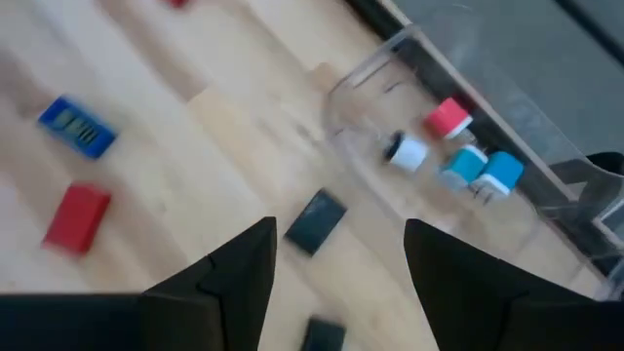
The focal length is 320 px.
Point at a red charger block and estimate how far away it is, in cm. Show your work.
Pixel: (72, 229)
Opposite edges: (65, 248), (92, 184)
Size in pixels = sqrt((92 - 65)^2 + (248 - 184)^2) = 69 px
Physical size: about 6.2 cm
Distance = focal length * physical size / size in pixels = 320 * 6.2 / 69 = 28.8 cm
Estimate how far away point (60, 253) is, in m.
0.301
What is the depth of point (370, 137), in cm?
35.2
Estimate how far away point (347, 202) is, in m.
0.337
